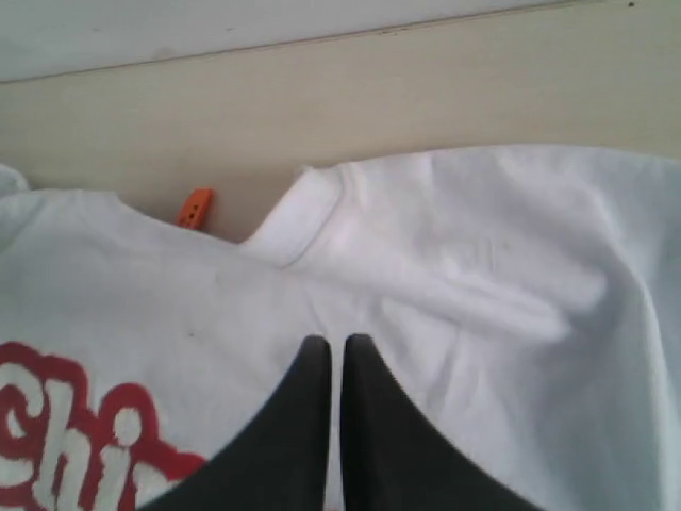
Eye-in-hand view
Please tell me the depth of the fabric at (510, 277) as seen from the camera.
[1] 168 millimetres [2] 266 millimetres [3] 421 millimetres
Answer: 1
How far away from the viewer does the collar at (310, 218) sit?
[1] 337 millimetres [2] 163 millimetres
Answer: 2
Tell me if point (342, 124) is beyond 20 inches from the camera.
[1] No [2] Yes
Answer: 1
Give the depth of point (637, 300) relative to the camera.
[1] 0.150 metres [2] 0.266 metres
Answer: 1
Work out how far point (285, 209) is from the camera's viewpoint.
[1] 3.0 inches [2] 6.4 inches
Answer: 2
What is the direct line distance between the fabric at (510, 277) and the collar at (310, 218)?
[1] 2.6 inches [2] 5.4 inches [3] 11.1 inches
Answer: 1
